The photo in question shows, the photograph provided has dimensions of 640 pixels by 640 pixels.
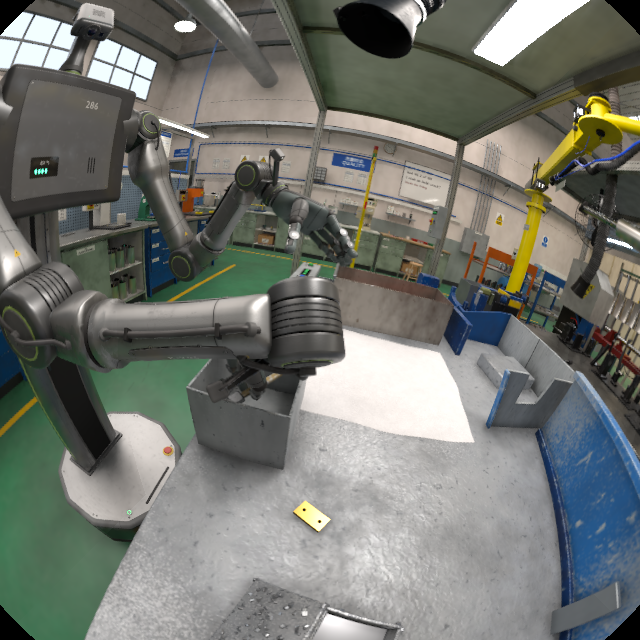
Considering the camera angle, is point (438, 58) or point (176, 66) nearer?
point (438, 58)

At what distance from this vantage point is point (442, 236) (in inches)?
104.21

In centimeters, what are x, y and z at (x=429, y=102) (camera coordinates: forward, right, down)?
(157.8, 97.7, -194.1)

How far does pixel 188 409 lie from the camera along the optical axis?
1344 mm

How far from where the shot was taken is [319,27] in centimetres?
82.6

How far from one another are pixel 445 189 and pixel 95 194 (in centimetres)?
644.9

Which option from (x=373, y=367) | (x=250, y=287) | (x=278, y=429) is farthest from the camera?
(x=250, y=287)

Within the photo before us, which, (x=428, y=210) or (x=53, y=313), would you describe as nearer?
(x=53, y=313)

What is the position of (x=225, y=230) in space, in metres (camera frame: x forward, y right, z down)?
(0.584, -0.234, -0.222)

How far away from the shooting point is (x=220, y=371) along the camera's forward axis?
451mm

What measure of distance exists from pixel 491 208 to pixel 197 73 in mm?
8723

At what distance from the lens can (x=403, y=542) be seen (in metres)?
0.279

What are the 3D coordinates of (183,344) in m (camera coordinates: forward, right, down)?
(0.201, -0.118, 0.021)

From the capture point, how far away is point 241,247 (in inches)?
217.56

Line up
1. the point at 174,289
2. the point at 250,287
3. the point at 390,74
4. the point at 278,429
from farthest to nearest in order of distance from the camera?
the point at 250,287 > the point at 174,289 > the point at 390,74 > the point at 278,429

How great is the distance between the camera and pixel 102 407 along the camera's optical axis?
69.5 centimetres

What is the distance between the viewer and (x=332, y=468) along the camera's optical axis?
0.405 meters

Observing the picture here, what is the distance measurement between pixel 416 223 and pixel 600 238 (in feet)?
14.667

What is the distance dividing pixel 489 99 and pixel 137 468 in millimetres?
3023

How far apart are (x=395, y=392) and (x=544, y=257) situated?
7.881 meters

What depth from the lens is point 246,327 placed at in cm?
20.0

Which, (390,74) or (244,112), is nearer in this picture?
(390,74)

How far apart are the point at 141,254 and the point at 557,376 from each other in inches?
128.94
